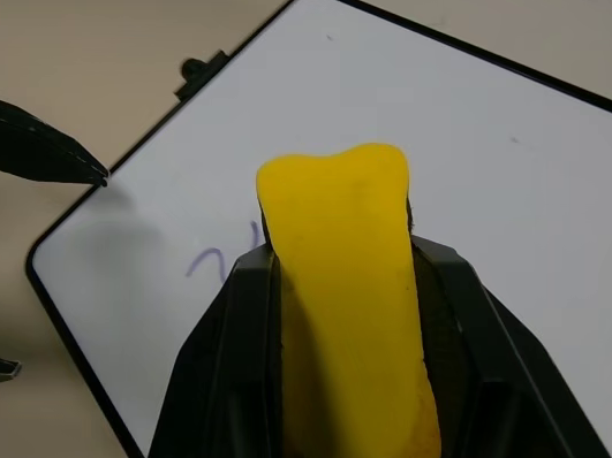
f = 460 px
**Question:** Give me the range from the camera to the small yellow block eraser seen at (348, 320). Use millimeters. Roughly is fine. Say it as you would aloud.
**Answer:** Eighty-seven millimetres.

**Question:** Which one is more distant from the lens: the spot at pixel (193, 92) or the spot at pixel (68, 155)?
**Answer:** The spot at pixel (193, 92).

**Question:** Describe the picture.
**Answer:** A long yellow object sits between black gripper parts in front of a black-edged white board with a few purple pen marks, against a beige background.

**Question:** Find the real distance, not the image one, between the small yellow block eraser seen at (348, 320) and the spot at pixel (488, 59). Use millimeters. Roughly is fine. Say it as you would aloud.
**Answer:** One hundred forty-seven millimetres.

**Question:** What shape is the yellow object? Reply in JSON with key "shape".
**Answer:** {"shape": "long block with rounded corners"}

